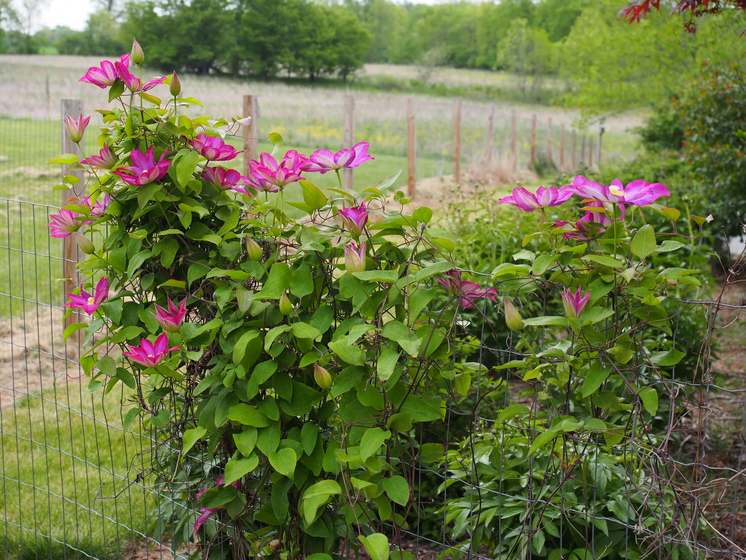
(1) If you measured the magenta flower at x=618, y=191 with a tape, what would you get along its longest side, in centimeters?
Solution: 15.6 centimeters
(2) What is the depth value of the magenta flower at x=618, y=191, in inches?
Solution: 53.0 inches
